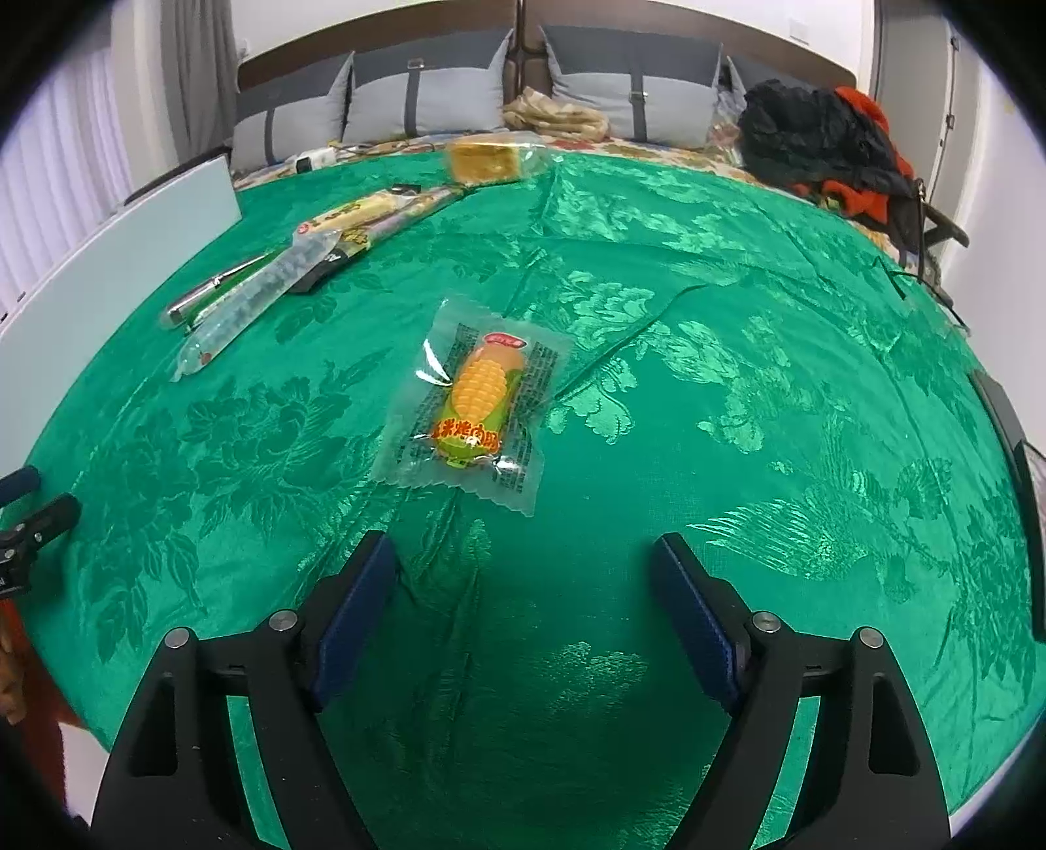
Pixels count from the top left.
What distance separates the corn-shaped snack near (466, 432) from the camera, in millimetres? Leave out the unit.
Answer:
122
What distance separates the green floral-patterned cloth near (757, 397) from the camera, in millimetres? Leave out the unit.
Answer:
158
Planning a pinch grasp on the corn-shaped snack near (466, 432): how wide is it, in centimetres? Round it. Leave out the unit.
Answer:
2
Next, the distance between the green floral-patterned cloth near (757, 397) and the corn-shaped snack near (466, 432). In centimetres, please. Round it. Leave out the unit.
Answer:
13
